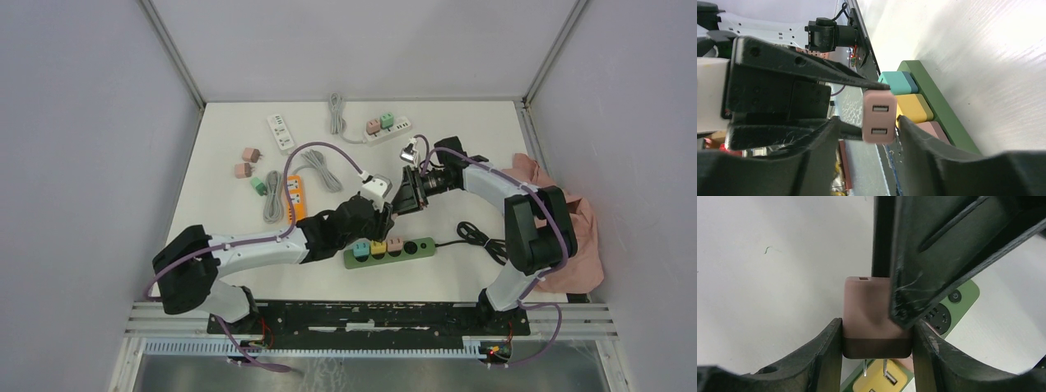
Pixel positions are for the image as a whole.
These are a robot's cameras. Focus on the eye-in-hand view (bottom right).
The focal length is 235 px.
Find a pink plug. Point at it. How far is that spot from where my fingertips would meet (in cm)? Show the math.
Where the fingertips would meet: pixel (878, 323), depth ≈ 14.9 cm
Pink plug: pixel (868, 318), depth ≈ 12.8 cm
Ahead = object depth − fingertip depth = 12.8 − 14.9 = -2.1 cm
Right of the fingertips ≈ -0.6 cm
Down from the fingertips ≈ -0.5 cm
Straight-line distance = √(ahead² + right² + down²) = √((-2.1)² + (-0.6)² + (-0.5)²) = 2.2 cm
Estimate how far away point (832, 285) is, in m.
0.267
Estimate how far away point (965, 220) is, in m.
0.092
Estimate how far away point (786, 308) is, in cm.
25.3
